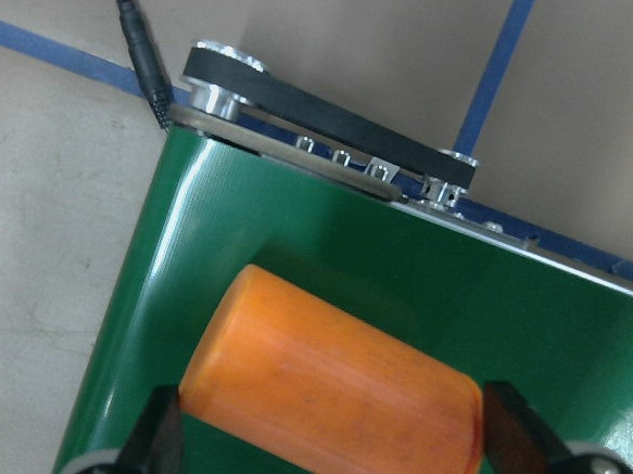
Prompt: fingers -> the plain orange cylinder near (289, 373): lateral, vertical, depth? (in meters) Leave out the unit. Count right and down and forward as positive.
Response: (-0.01, -0.02, -0.02)

